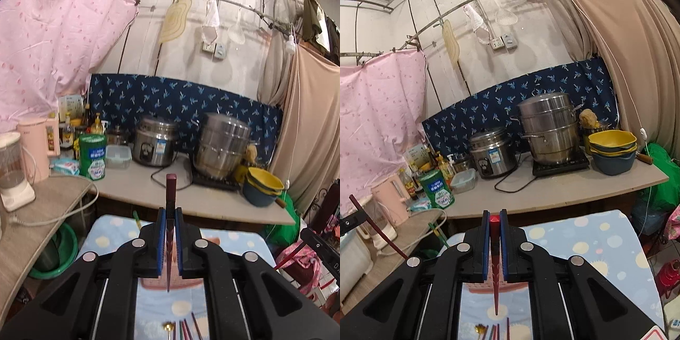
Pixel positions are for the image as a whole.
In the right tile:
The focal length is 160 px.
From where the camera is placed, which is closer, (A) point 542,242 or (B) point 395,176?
(A) point 542,242

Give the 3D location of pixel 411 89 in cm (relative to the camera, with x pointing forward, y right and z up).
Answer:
(98.2, -75.0, 64.3)

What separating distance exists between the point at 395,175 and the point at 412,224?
254 mm

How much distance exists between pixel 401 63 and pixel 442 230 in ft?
4.12

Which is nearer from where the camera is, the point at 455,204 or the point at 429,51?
the point at 455,204

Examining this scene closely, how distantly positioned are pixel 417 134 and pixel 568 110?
1104mm

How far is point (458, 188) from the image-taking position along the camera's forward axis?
0.87 metres

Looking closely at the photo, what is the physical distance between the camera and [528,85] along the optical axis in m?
0.93

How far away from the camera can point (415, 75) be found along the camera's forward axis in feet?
3.20

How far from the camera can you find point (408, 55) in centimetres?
85.8

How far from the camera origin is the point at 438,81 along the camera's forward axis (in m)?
1.11

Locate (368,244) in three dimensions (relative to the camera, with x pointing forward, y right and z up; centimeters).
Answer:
(53.0, -73.0, -39.0)

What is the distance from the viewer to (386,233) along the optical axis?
552 mm

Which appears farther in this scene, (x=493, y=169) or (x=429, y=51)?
(x=429, y=51)

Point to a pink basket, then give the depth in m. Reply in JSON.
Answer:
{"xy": [479, 287], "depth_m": 0.330}

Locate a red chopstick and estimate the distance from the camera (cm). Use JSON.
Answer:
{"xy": [495, 222], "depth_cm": 10.1}

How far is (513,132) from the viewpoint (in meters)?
1.10

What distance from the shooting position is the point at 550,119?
660mm

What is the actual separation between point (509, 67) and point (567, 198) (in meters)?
0.96
